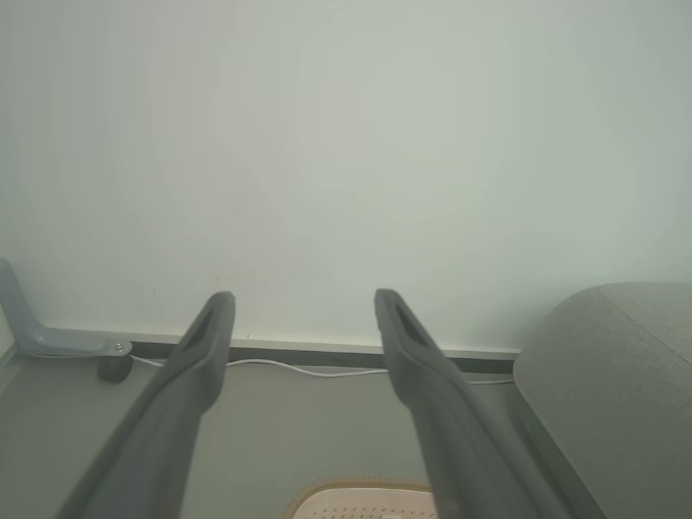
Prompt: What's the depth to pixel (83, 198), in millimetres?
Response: 497 millimetres

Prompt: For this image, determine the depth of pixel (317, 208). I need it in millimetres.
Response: 571 millimetres

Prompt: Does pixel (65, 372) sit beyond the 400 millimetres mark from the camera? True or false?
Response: true

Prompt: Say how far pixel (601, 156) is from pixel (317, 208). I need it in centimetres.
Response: 46 centimetres

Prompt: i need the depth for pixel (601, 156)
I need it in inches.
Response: 23 inches

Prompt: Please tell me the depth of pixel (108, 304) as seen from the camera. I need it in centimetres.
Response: 61 centimetres

